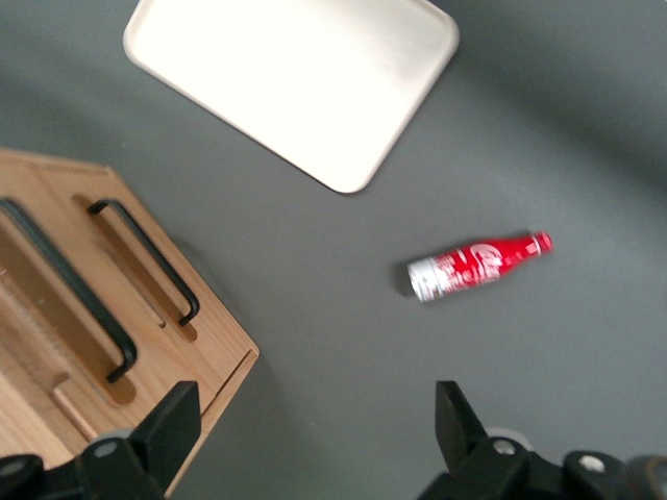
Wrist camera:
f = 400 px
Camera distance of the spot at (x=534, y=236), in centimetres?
I'd estimate 54.4 centimetres.
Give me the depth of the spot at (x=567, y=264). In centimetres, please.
Depth: 56.4 centimetres.
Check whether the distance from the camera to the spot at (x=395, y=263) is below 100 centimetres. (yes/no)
yes
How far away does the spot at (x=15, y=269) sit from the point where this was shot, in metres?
Around 0.307 metres.
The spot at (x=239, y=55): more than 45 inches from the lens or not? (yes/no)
no
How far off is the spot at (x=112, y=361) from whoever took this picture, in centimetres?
It's about 33.0 centimetres away.
